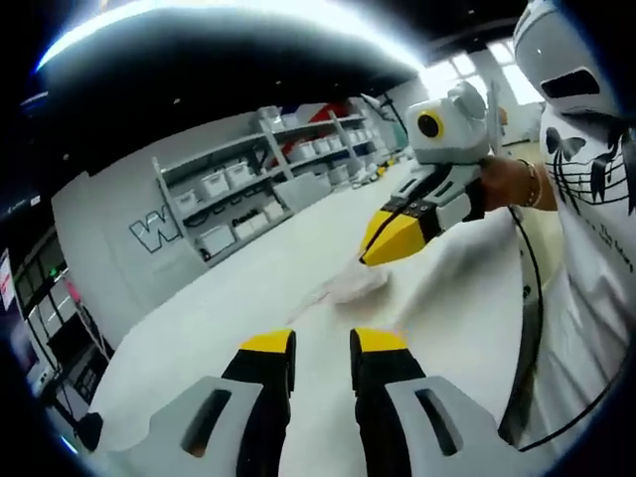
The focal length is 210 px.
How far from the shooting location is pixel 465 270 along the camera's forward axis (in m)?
0.17

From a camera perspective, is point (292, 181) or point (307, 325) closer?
point (307, 325)

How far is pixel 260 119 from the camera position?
2.88 m

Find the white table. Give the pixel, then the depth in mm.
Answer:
(248, 298), 382 mm

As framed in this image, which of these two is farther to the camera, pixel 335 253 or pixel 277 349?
pixel 335 253

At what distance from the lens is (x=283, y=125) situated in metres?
3.06

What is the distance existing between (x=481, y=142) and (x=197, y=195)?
130.14 inches

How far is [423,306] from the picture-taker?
16.5 centimetres

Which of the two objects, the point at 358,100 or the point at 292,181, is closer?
the point at 292,181

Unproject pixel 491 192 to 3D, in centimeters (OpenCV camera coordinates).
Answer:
(15.9, -4.4, 14.7)

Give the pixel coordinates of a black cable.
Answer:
(538,283)

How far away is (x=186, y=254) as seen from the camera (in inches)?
54.26

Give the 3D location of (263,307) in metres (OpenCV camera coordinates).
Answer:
(-0.095, 0.109, 0.317)

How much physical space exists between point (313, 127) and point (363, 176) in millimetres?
2922

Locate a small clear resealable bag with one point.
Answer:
[343,288]

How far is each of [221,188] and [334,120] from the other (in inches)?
104.31

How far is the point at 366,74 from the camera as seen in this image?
13.070 ft

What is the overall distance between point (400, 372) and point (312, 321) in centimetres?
17.1

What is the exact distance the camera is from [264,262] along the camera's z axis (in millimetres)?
603

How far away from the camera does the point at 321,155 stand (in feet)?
11.15
